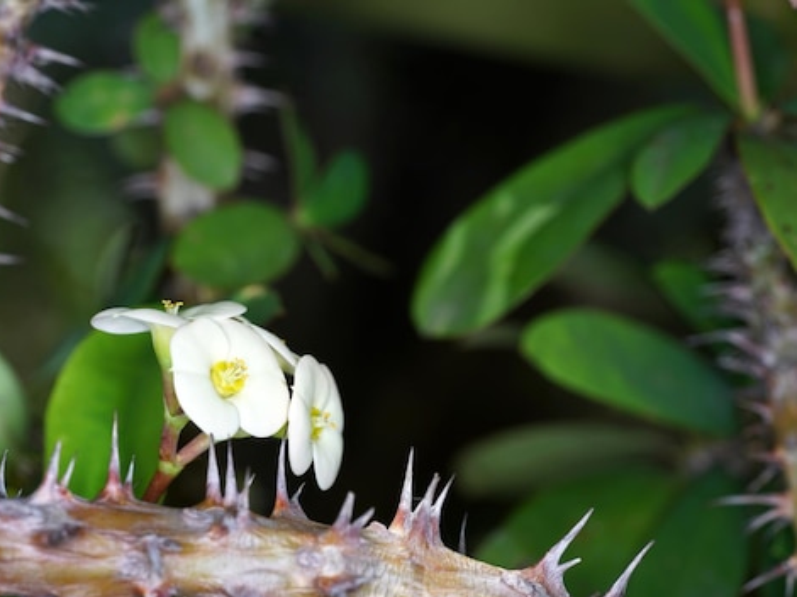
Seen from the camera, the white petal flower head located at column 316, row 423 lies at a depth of twenty-three centimetres.
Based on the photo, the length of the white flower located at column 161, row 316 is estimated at two centimetres.
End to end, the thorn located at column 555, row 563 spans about one centimetre.
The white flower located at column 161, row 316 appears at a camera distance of twenty-two centimetres.
